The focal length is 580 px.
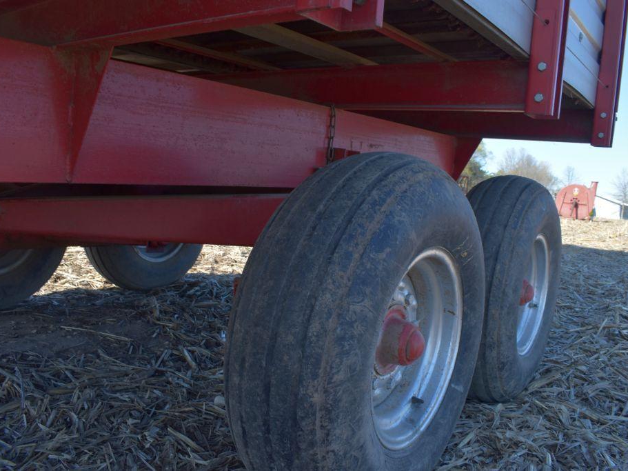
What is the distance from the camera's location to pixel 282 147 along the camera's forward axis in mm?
2181

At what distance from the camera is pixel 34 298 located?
12.6 feet

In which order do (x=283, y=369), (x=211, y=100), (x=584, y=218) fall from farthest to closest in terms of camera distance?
(x=584, y=218) → (x=211, y=100) → (x=283, y=369)

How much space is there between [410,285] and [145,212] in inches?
39.1

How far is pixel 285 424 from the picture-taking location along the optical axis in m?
1.46

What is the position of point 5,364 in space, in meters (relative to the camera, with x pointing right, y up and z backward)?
(-1.38, -0.57, -2.60)

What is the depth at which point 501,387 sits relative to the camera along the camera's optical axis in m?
2.61

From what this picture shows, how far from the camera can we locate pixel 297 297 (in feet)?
4.90

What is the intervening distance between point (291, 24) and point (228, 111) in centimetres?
42

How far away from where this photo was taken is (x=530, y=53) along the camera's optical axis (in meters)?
2.22

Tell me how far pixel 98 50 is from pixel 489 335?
74.5 inches

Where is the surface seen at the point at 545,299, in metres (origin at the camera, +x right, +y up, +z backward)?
(1.31, -0.36, -3.30)

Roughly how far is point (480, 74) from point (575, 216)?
1731 cm

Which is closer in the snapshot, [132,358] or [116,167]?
[116,167]

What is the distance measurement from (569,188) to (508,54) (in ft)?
56.9

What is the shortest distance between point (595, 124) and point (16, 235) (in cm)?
293

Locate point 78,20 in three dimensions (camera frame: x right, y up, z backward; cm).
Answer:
(-60, 55, -149)

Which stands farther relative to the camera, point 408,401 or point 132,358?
point 132,358

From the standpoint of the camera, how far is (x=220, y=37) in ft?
7.89

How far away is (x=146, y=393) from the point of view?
97.5 inches

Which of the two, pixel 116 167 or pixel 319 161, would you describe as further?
pixel 319 161

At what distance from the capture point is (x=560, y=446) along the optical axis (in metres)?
2.30

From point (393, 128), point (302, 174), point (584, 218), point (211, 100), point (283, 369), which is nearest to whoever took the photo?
point (283, 369)
